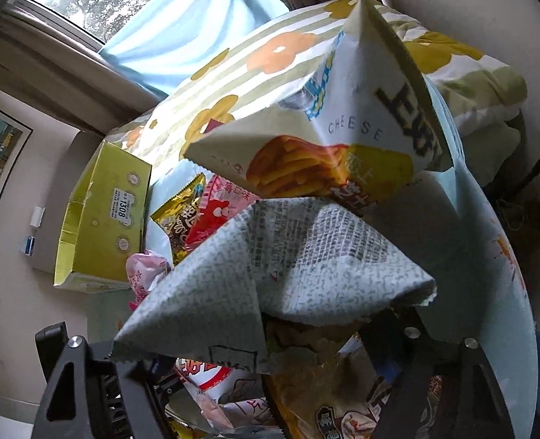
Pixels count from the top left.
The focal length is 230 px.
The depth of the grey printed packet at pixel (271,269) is 7.5 cm.
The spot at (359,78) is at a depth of 6.3 cm.
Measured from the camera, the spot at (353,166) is 7.9 cm away.
